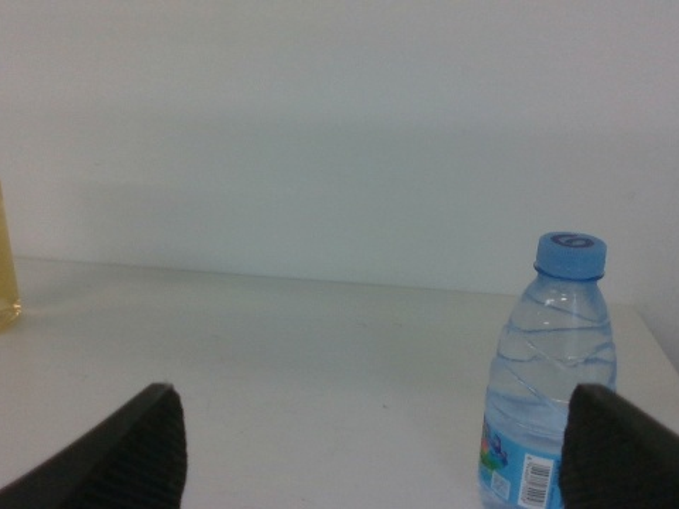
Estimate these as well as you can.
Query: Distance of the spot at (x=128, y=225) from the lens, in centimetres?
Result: I'd say 68.7 centimetres.
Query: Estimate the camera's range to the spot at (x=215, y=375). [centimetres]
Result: The depth is 49.0 centimetres.
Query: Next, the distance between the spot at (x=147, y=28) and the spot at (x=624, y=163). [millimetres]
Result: 461 millimetres
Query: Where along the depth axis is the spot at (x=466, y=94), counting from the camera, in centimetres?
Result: Depth: 58.5 centimetres.
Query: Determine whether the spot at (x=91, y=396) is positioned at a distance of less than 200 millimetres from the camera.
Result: no
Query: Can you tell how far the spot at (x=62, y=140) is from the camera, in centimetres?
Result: Somewhere near 66.1 centimetres.
